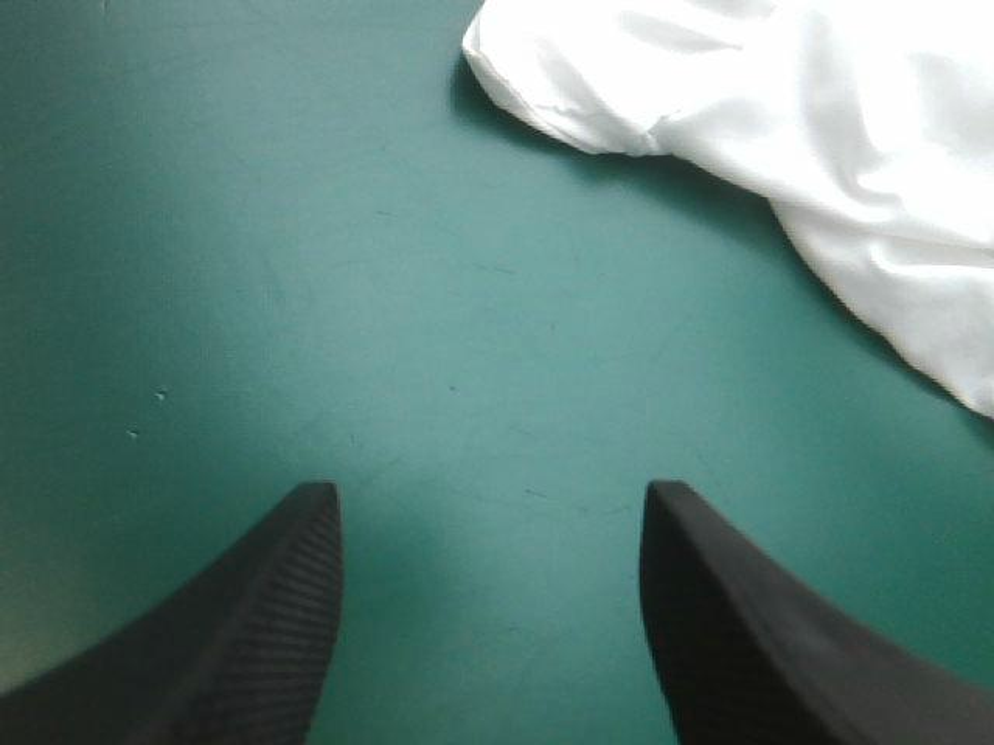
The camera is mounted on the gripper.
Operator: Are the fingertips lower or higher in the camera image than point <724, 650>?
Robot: higher
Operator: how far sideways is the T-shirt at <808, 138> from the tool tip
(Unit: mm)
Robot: right: 109
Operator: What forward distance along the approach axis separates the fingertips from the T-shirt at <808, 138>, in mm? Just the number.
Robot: 171
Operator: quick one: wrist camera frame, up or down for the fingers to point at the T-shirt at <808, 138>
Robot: up
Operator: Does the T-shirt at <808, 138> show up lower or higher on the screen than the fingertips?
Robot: higher
